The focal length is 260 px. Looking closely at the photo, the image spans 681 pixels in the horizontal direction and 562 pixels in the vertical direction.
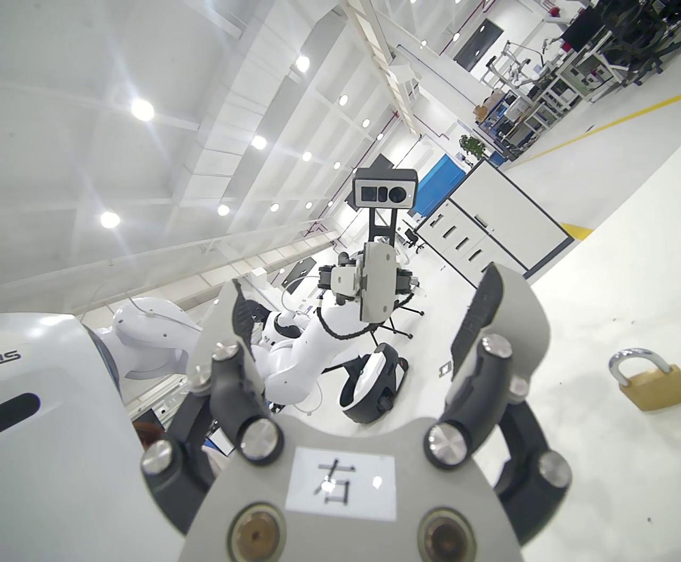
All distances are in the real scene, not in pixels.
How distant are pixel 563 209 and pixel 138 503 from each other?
3.154 m

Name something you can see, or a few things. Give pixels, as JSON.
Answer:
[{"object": "brass padlock", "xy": [644, 379]}]

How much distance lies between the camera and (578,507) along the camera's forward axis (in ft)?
0.575

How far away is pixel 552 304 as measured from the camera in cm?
39.0

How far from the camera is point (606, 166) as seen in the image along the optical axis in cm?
213.0

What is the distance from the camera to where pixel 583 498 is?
0.177 m

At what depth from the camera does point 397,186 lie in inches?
10.12

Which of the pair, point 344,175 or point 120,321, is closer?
point 120,321

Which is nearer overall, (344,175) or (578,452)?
(578,452)

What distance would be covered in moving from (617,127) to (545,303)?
354.1cm

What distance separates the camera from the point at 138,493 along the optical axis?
0.856 feet

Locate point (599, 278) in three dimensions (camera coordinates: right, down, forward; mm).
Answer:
(355, 18, 341)

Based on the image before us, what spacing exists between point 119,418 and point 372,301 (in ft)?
1.241

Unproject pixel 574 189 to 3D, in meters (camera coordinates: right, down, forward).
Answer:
(2.207, -0.745, 2.376)

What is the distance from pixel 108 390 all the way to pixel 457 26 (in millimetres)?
8150

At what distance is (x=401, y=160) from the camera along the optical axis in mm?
6294

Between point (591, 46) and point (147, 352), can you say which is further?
point (591, 46)

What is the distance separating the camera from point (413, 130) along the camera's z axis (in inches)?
238.35
